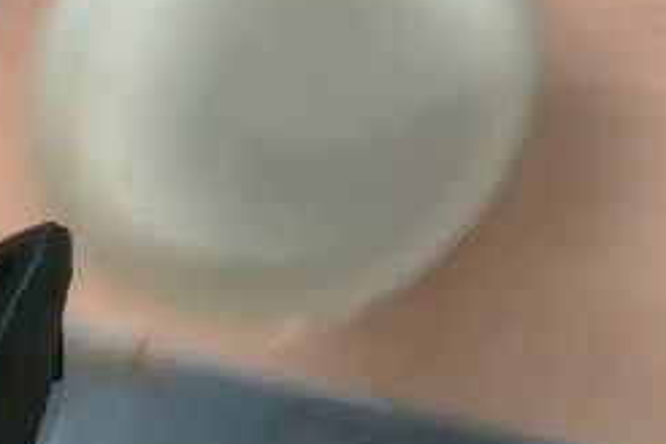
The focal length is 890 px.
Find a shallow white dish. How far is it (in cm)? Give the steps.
Location: (285, 52)
Opposite edges: (41, 42), (528, 112)
Size in pixels = √((528 - 41)² + (112 - 42)²) = 492 px
Physical size ≈ 14.3 cm
Distance from the camera = focal length × physical size / size in pixels = 890 × 14.3 / 492 = 25.9 cm
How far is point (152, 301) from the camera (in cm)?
24.4
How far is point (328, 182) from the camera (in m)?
0.244
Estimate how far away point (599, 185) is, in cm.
22.8
